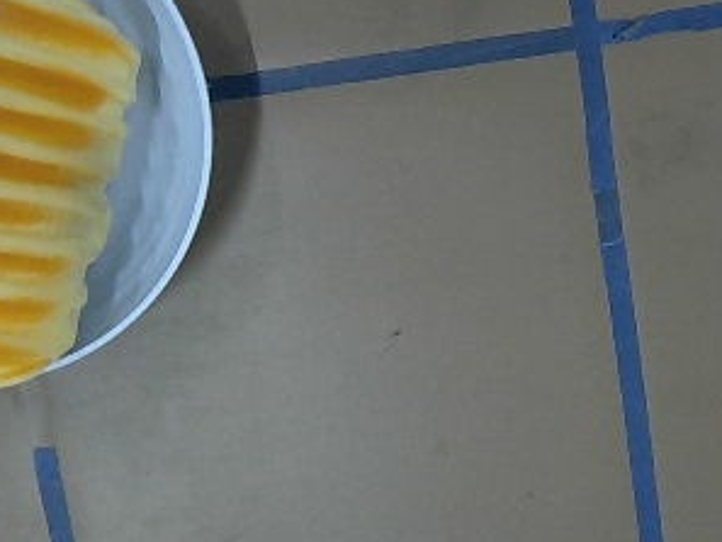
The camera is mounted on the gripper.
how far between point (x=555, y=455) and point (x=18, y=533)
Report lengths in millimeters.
230 mm

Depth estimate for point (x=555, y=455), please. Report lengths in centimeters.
47.4 cm

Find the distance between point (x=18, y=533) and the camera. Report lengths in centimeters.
51.2 cm

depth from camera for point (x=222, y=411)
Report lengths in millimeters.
490 mm

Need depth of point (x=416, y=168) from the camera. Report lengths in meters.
0.458 m

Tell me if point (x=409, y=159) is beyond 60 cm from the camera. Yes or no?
no

